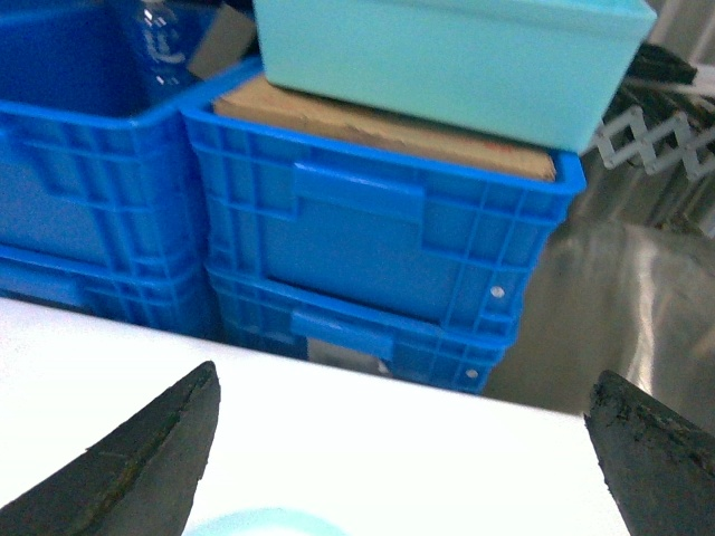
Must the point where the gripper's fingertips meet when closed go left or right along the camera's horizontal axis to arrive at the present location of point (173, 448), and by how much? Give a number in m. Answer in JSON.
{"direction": "left", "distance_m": 0.044}

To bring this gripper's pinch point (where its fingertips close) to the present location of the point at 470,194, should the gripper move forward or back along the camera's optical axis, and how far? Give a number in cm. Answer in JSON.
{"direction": "forward", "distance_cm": 23.8}

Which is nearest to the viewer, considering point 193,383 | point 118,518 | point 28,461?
point 118,518

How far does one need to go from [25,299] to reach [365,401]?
1.248 ft

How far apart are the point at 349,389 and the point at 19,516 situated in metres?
0.369

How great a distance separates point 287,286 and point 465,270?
0.565ft

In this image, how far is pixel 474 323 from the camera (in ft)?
1.363

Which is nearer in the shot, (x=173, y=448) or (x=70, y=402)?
(x=173, y=448)

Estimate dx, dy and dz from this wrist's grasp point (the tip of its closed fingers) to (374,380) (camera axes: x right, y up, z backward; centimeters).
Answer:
(0.1, -7.7, -32.9)

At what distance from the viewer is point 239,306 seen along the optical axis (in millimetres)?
475

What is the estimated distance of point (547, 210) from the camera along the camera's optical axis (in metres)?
0.335

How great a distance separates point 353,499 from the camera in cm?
34.5

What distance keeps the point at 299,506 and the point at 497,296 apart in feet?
0.771

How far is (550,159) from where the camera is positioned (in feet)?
1.217

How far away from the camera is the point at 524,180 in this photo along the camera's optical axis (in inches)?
12.96

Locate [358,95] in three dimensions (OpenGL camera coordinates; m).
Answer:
(-0.006, 0.161, -0.397)

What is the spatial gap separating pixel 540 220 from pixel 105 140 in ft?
1.094

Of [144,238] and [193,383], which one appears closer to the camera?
[193,383]

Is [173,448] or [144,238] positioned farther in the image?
[144,238]

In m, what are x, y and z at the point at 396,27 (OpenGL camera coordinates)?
(0.025, 0.196, -0.351)

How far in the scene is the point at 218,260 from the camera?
0.448 metres

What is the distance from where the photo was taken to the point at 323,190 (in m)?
0.351

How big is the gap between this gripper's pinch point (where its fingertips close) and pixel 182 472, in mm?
49

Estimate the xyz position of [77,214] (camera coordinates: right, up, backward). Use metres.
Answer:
(-0.254, 0.055, -0.394)

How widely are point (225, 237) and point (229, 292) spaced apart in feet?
0.212

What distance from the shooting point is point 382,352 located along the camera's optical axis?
0.441 m

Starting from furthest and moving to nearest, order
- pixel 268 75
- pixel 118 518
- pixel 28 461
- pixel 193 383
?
pixel 268 75
pixel 28 461
pixel 193 383
pixel 118 518
